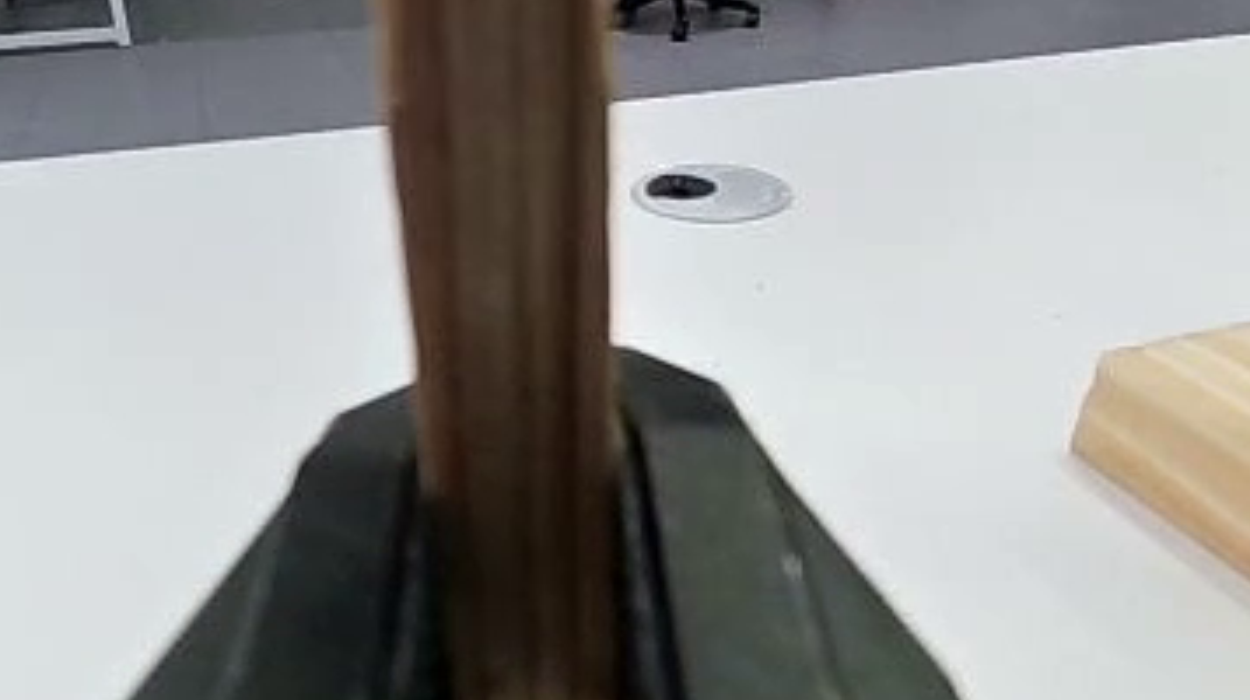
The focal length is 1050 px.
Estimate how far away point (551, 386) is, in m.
0.065
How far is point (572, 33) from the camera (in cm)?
6.1
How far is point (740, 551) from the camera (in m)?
0.065
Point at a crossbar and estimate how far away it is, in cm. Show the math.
Pixel: (505, 372)
Edge pixels: (418, 425), (616, 407)
Apparent size = sqrt((616 - 418)^2 + (425 - 407)^2) = 199 px
Physical size: about 1.3 cm
Depth = focal length * physical size / apparent size = 1050 * 1.3 / 199 = 6.9 cm
